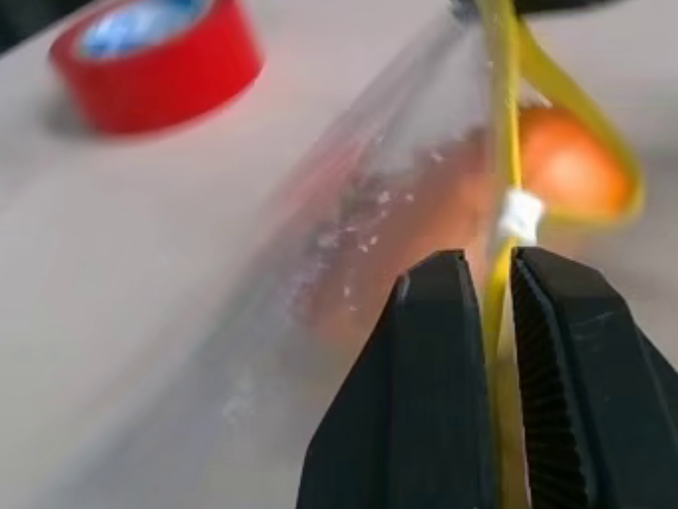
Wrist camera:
**Which object lies further away from the lens, point <561, 311> or point <84, 444>?**
point <84, 444>

**What is the Euclidean distance between point <583, 380> and point <84, 444>? I need it in meters.**
roughly 0.227 metres

**Depth-wise, point <583, 380> or point <148, 90>: which comes first?**
point <583, 380>

**Tell me the distance between the camera and point <203, 337>. I need it in meters.**
roughly 0.285 metres

**What distance is point <189, 76> from the camera at? I need it in meters.**
roughly 0.417 metres

**Less than 0.04 metres between the lens and point <360, 368>?**
no

**Using depth, how far is point <148, 90> from point <189, 76>? I need it in meters.**
roughly 0.022 metres

